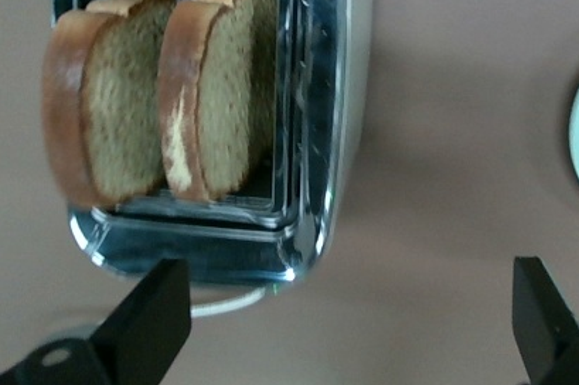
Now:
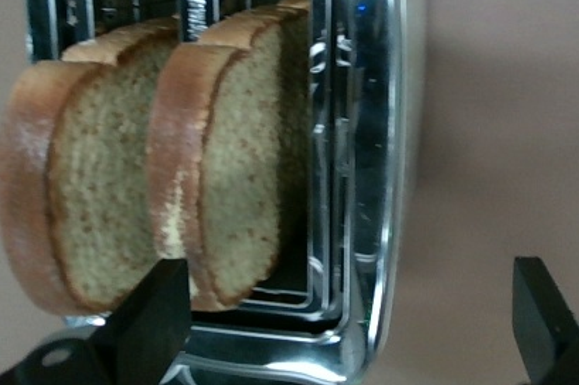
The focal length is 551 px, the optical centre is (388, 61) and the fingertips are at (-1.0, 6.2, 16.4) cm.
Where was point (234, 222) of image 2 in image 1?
[218, 135]
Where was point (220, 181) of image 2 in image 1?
[209, 101]
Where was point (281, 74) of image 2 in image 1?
[253, 29]
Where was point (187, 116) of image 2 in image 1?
[189, 49]
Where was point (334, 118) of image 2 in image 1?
[295, 62]
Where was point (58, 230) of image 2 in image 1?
[86, 135]
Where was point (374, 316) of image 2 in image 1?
[321, 219]
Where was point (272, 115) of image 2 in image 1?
[246, 60]
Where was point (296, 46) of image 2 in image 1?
[265, 8]
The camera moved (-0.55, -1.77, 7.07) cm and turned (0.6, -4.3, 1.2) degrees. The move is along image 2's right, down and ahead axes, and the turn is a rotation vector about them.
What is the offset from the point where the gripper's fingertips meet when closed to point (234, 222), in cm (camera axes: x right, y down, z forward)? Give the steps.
In image 1: (218, 135)
Lens distortion: small
Without the rotation = (218, 135) rotated by (-0.6, 4.3, -1.2) degrees = (264, 142)
Parallax in y = 142 - 222 = -80 px
Pixels from centre = 142 - 61 = 81 px
Depth = (focal length * move down - pixels from centre * move ahead) / parallax = (551 * (-1.77) - 81 * 7.07) / (-80) = (-975.27 - 572.67) / (-80) = -1547.94 / (-80) = 19.3 cm
Right of the camera = (x - centre x) * depth / focal length = (234 - 388) * 19.3 / 551 = -5.4 cm
Down from the camera = (y - centre y) * depth / focal length = (222 - 61) * 19.3 / 551 = 5.6 cm
From the fingertips = (right, down, depth) - fingertips = (-5.4, 5.6, 19.3) - (-1.0, 6.2, 16.4) = (-4.4, -0.6, 2.9) cm
Would closing now pinch that exact spot? no
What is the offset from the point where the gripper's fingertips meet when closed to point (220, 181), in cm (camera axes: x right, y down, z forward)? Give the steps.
In image 1: (209, 101)
Lens distortion: small
Without the rotation = (209, 101) rotated by (-0.6, 4.3, -1.2) degrees = (254, 109)
Parallax in y = 109 - 181 = -72 px
Pixels from centre = 109 - 61 = 48 px
Depth = (focal length * move down - pixels from centre * move ahead) / parallax = (551 * (-1.77) - 48 * 7.07) / (-72) = (-975.27 - 339.36) / (-72) = -1314.63 / (-72) = 18.3 cm
Right of the camera = (x - centre x) * depth / focal length = (220 - 388) * 18.3 / 551 = -5.6 cm
Down from the camera = (y - centre y) * depth / focal length = (181 - 61) * 18.3 / 551 = 4.0 cm
From the fingertips = (right, down, depth) - fingertips = (-5.6, 4.0, 18.3) - (-1.0, 6.2, 16.4) = (-4.6, -2.2, 1.9) cm
Would closing now pinch that exact spot? no
